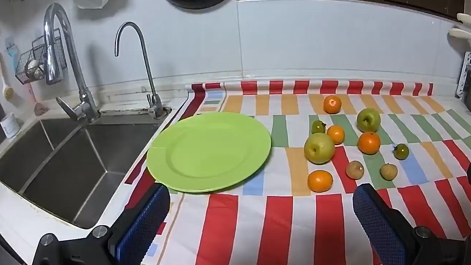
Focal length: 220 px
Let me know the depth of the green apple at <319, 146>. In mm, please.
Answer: Around 329 millimeters.
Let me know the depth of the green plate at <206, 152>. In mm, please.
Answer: Around 380 millimeters.
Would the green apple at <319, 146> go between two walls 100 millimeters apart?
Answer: Yes.
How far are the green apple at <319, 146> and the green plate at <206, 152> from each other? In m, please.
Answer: Around 0.192 meters.
